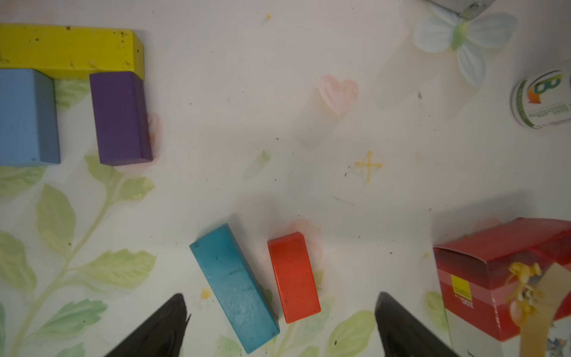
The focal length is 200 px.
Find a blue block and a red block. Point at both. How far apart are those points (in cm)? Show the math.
Blue block: at (217, 252), depth ≈ 15.0 cm
Red block: at (288, 249), depth ≈ 15.8 cm
Gap across the image ≈ 5.4 cm
Depth gap = 15.8 - 15.0 = 0.8 cm
Straight-line distance = √(gap across the image² + depth gap²) = √(5.4² + 0.8²) = 5.5 cm
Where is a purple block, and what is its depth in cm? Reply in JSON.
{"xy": [117, 94], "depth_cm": 14.3}
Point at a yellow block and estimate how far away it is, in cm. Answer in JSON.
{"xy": [70, 52], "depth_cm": 14.0}
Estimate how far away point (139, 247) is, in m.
0.157
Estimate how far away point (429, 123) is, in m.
0.189
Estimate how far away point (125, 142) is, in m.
0.143
